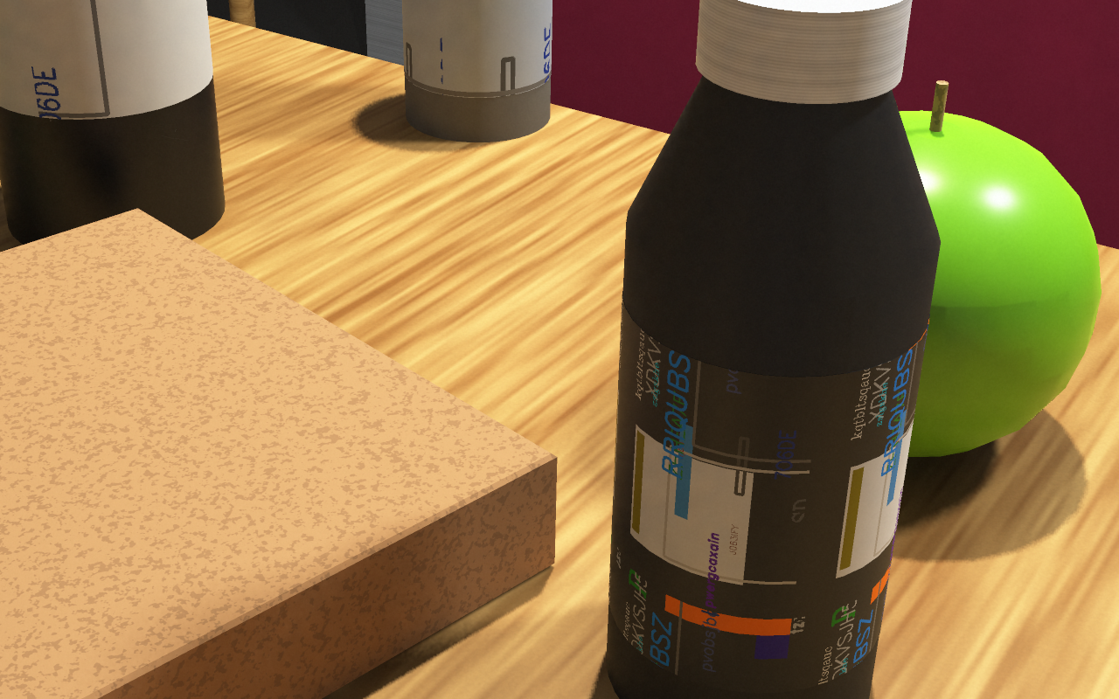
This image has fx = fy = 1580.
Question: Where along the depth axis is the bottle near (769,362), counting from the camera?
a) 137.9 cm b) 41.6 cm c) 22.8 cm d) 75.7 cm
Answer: c) 22.8 cm

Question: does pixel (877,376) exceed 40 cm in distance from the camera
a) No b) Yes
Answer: a) No

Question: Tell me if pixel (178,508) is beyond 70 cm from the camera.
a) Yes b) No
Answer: b) No

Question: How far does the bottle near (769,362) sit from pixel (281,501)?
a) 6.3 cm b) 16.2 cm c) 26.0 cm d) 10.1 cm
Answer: d) 10.1 cm

